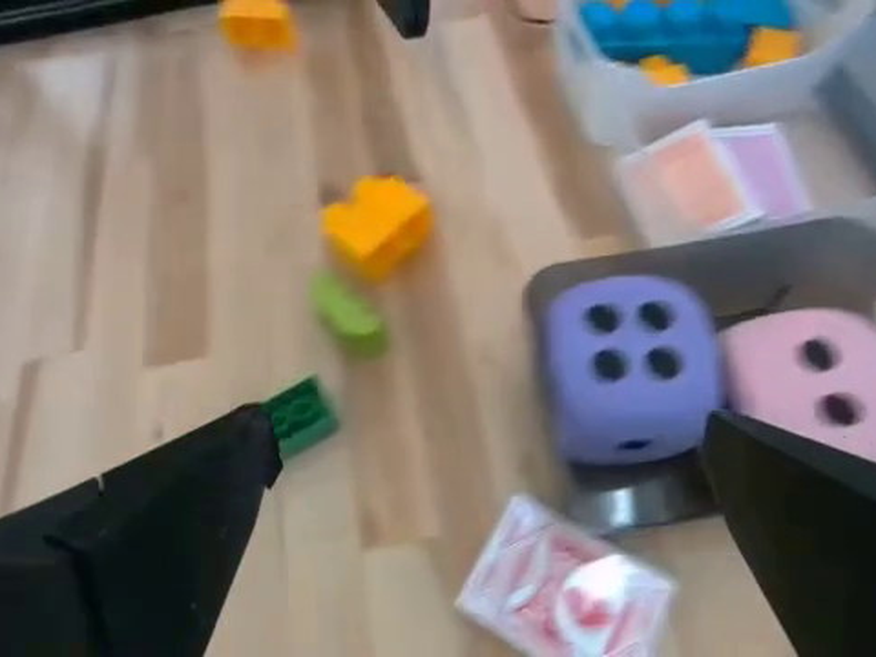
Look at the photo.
1. In a selfie-style mirrored version of this photo, is the purple die at (x=636, y=367) on the right side?
no
2. If the purple die at (x=636, y=367) is the target, which direction of camera turn would correct the aim, right or left?
right
3. Which side of the image centre has room free of the pink die at (x=822, y=375), left or right?
left
4. To tow the pink die at (x=822, y=375) further from the centre of the photo, which side of it should the rope be tied to, left or right?
right
